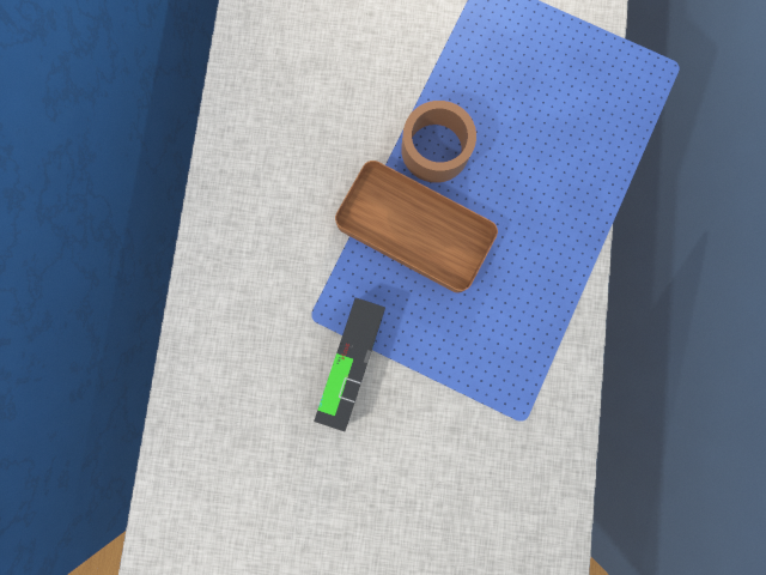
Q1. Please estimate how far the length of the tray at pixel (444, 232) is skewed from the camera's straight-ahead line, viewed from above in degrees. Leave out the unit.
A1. 66

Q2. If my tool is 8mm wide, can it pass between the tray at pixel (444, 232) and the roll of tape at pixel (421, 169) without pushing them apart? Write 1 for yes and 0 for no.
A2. 1

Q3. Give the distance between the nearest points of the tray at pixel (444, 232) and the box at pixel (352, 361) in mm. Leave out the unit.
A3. 67

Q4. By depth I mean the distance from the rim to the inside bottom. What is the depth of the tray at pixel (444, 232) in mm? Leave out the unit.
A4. 24

